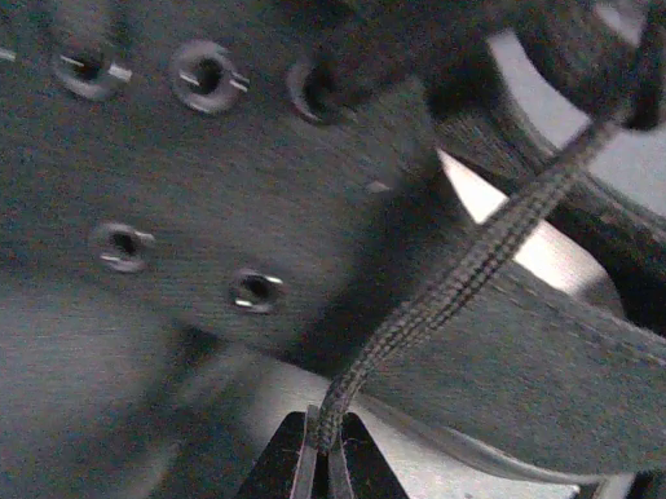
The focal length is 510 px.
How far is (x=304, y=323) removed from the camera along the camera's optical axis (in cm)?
7.8

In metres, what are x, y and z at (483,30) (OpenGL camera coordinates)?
(0.016, 0.023, -0.055)

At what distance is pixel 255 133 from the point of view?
71 millimetres

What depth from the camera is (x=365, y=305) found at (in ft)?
0.249

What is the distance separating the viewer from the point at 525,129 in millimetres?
89

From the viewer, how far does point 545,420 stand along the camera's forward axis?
8.5 centimetres

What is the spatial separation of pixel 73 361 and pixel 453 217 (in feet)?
0.265

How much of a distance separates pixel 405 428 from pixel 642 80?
90 millimetres

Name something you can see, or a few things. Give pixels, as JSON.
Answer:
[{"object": "thin black lace", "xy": [472, 265]}]

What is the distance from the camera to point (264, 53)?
69 millimetres

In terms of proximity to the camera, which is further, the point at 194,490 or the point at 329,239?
the point at 194,490

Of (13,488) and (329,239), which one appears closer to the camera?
(329,239)

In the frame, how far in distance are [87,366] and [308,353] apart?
52 millimetres

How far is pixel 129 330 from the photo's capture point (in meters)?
0.107

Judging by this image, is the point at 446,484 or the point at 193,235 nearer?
the point at 193,235

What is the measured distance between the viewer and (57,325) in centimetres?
10.2

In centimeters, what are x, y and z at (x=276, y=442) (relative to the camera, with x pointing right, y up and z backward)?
(-0.9, -3.0, -7.7)

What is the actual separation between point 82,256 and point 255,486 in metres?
0.042
